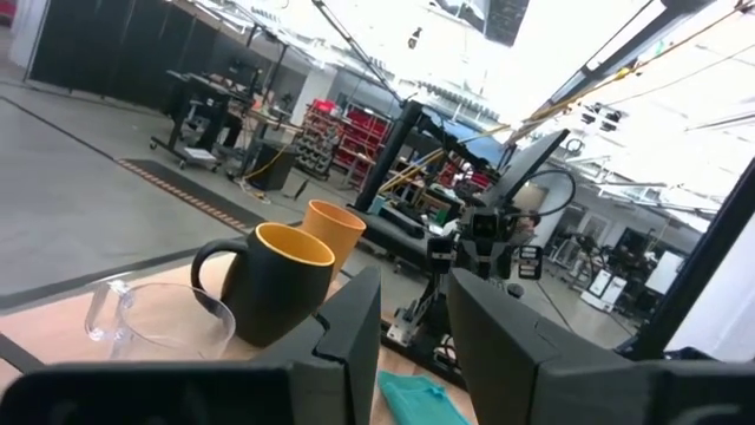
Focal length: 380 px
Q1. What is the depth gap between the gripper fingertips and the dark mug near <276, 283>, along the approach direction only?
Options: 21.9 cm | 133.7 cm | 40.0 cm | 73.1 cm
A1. 21.9 cm

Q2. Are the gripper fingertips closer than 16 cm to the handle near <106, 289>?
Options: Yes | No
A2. No

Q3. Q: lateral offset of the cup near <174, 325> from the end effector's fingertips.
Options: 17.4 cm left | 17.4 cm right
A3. 17.4 cm left

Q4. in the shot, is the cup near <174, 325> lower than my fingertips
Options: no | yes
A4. yes

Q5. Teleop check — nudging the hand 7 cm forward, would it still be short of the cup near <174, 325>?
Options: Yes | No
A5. Yes

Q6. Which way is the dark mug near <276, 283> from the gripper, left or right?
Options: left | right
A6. left

